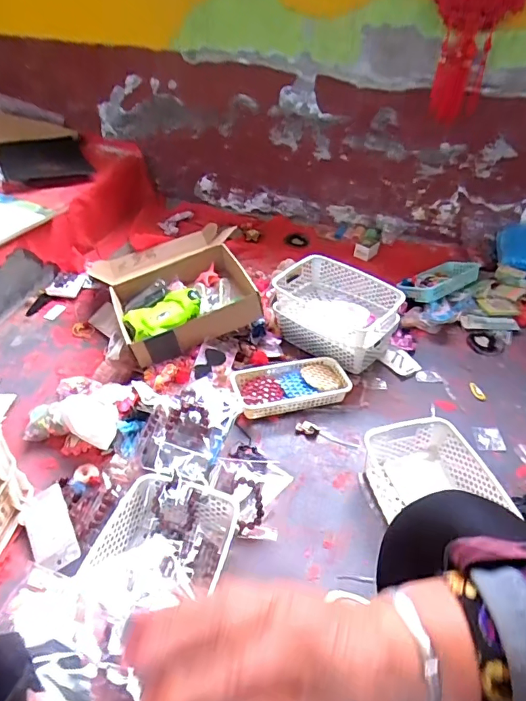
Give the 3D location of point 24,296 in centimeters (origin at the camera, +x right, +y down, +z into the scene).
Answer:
(-70.7, -16.1, 139.3)

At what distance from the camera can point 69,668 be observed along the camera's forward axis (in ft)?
0.910

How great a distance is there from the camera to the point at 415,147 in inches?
61.74

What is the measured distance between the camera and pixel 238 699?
0.216 m

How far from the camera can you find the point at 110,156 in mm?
1946

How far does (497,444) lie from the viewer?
1.022 m

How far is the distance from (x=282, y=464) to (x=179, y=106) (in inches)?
60.63

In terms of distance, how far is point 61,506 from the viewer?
33.37 inches

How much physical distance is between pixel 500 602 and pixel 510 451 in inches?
32.82

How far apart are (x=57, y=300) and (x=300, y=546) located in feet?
3.304

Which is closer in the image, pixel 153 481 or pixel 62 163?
pixel 153 481

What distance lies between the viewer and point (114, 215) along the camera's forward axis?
5.410 feet

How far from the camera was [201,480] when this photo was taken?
815 mm

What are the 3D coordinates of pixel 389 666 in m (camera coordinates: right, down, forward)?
(0.065, 0.162, 0.241)

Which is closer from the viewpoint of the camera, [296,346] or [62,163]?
[296,346]

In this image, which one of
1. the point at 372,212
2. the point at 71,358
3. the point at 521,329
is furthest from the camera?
the point at 372,212

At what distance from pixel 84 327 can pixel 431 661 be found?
4.031ft

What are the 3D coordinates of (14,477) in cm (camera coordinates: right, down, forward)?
(-44.2, 22.5, 83.7)

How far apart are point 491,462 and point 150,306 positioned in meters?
0.878

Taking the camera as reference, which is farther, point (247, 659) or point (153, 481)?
point (153, 481)

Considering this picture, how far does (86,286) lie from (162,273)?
0.306 metres

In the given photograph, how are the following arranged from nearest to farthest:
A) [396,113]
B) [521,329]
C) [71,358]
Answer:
1. [71,358]
2. [521,329]
3. [396,113]

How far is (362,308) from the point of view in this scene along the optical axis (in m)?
1.259
